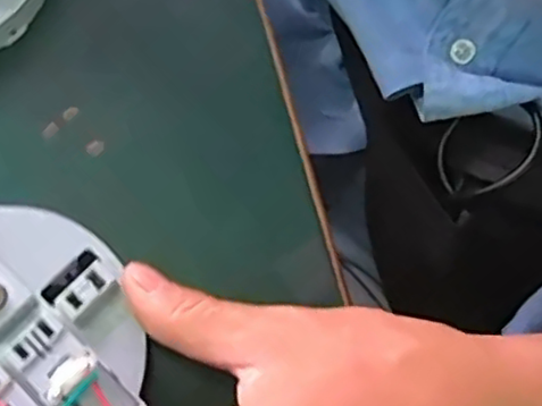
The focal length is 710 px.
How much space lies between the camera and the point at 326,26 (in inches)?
16.21

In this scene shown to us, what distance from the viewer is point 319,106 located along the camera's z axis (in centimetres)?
40.9

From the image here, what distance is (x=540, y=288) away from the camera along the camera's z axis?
1.065ft

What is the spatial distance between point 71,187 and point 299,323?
0.124 metres

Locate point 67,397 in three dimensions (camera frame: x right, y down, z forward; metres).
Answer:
(-0.064, 0.062, 0.216)

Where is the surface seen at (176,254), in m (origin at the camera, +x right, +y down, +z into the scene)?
(-0.041, 0.023, 0.302)

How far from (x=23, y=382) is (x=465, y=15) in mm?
241

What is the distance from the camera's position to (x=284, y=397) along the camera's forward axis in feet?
0.646

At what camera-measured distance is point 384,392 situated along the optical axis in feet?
0.667

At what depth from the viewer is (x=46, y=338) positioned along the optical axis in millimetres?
232

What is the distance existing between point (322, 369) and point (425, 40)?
18.1 cm

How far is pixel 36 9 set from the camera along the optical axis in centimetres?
30.2

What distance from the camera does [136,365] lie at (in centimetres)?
23.9

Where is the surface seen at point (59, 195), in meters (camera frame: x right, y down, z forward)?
(-0.090, -0.003, 0.295)

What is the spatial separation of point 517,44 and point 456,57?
25 millimetres

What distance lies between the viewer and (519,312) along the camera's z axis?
1.077 feet

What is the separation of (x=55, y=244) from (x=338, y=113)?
0.205 metres

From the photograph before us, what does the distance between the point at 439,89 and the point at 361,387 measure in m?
0.161
